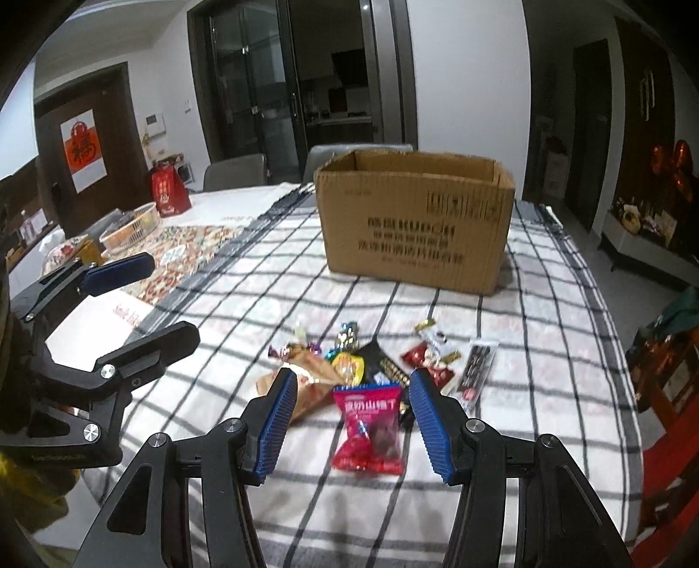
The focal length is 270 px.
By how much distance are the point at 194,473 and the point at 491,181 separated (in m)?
0.451

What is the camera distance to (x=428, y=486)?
17.2 centimetres

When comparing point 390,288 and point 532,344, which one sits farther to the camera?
point 390,288

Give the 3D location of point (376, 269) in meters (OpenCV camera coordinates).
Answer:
(0.031, -0.042, 0.362)

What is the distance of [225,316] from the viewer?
34.9 cm

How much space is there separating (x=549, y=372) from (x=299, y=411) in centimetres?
26.2

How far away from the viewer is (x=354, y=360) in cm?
25.7

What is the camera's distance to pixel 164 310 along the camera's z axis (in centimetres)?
37.3

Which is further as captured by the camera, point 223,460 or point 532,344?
point 532,344

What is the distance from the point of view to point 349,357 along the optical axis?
0.262m

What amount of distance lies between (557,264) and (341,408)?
1.392 feet

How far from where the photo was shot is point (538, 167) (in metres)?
2.472

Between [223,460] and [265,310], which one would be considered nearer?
[223,460]

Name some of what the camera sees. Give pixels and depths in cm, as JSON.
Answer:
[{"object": "red foil packet", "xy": [369, 430], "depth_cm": 19.2}, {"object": "open brown cardboard box", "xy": [415, 227], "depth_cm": 29.6}, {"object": "yellow sachet", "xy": [347, 365], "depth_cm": 25.1}]

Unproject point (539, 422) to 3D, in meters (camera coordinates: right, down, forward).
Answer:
(0.176, 0.115, 0.191)

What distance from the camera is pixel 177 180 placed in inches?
29.05

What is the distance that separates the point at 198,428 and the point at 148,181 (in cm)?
246.1

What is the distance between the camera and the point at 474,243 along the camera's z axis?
28.1 centimetres
